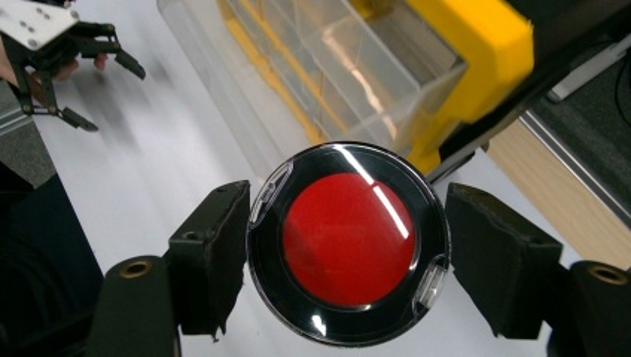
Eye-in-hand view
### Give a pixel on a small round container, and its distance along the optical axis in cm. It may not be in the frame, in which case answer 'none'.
(347, 241), 8.2 cm

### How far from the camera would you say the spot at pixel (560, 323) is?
about 6.1 cm

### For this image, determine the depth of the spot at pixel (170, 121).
about 46.4 cm

